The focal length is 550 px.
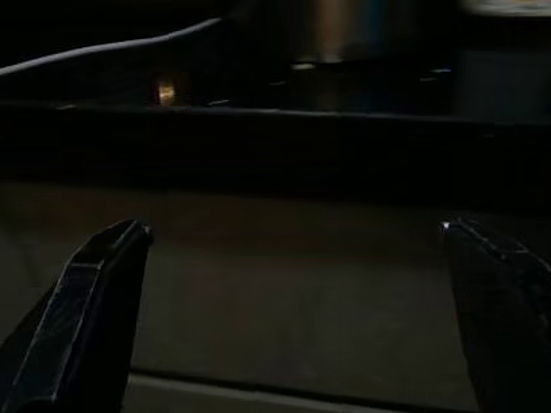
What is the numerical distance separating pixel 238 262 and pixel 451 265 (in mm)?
247

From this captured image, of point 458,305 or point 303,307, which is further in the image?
point 303,307

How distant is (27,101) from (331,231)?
7.26 inches

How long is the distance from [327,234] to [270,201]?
3.8 centimetres

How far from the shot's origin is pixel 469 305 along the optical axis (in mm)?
97

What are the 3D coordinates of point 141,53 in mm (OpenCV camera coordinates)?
(-85, -97, 340)

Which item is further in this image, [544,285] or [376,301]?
[376,301]

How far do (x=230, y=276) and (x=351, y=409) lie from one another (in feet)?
0.466

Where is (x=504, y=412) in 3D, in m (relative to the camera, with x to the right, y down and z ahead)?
(0.033, 0.030, 0.083)

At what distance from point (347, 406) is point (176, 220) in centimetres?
18.9

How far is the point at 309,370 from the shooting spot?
1.275 ft

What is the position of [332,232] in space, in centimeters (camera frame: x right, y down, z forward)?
(3.3, 1.5, 31.7)

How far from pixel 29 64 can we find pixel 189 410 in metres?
0.290

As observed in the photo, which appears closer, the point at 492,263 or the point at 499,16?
the point at 492,263

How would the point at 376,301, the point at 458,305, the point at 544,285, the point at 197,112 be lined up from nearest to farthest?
the point at 544,285 → the point at 458,305 → the point at 197,112 → the point at 376,301

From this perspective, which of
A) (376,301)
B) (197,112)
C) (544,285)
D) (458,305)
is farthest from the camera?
(376,301)

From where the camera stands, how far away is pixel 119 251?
0.089 m

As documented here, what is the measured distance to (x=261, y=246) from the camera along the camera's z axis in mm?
334

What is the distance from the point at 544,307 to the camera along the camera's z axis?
0.253 ft

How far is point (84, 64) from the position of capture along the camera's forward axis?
0.331 metres

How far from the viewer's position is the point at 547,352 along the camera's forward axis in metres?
0.073

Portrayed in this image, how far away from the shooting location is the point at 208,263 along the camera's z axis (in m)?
0.351

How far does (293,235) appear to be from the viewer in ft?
1.064
